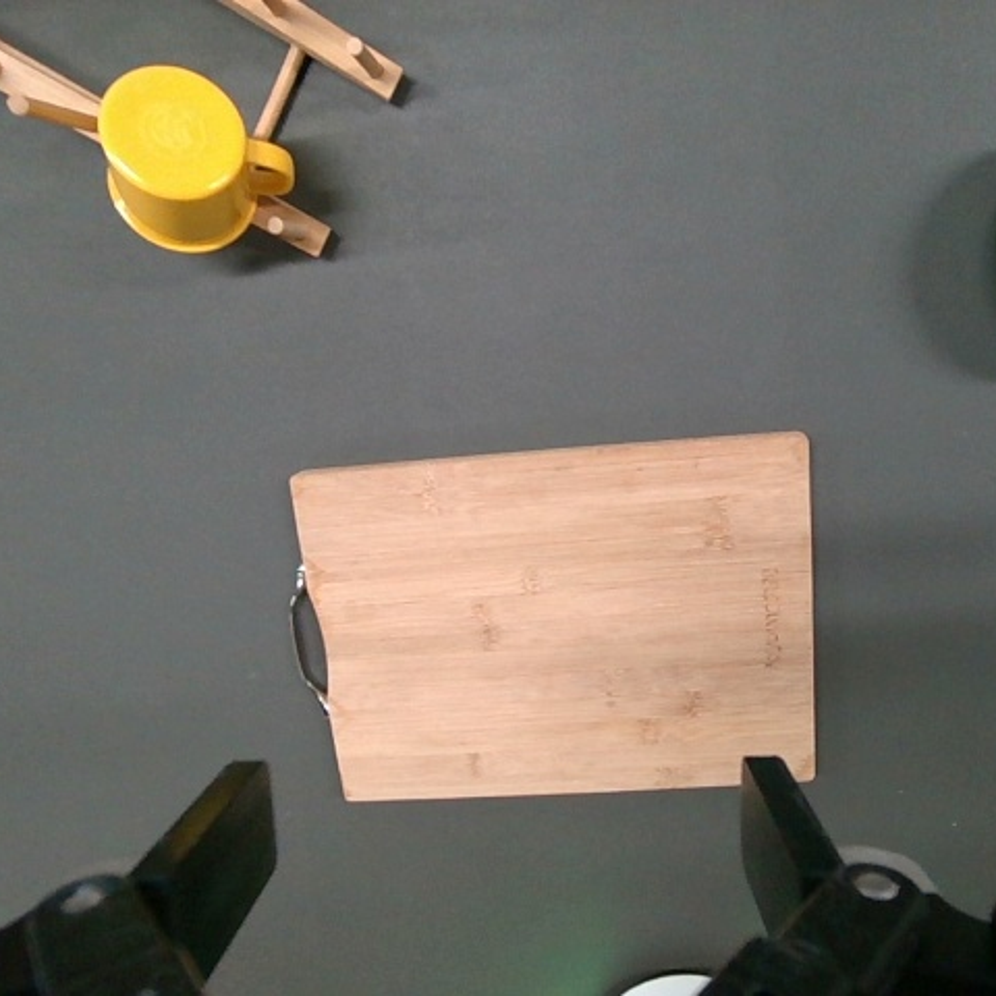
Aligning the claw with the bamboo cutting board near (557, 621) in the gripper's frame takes 0.007 m to the right and 0.046 m down.
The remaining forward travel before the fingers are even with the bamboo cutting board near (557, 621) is 0.366 m.
